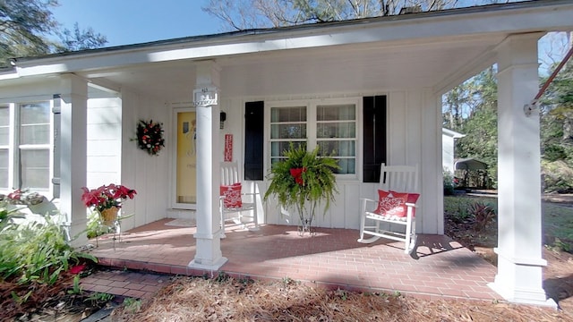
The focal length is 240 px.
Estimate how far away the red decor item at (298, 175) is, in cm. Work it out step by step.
Edges: (301, 167), (301, 185)
Physical span ~ 24.2 cm
Span in pixels = 185 - 167 = 18 px
Depth = focal length * physical span / span in pixels = 240 * 24.2 / 18 = 322.7 cm
